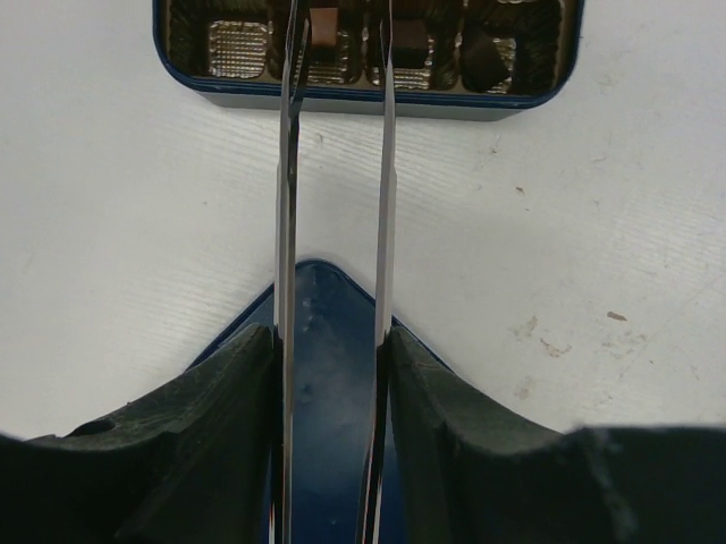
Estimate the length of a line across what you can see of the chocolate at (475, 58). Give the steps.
Actual size: about 1.8 cm
Edges: (462, 66), (496, 47)
Size in pixels = sqrt((496 - 462)^2 + (66 - 47)^2) = 39 px
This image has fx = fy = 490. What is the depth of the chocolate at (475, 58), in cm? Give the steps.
Depth = focal length * actual size / size in pixels = 490 * 1.8 / 39 = 22.6 cm
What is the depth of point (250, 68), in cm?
25.5
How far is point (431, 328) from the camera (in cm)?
29.1
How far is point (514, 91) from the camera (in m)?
0.254
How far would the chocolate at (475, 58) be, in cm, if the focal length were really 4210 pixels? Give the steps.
Depth = focal length * actual size / size in pixels = 4210 * 1.8 / 39 = 194.3 cm
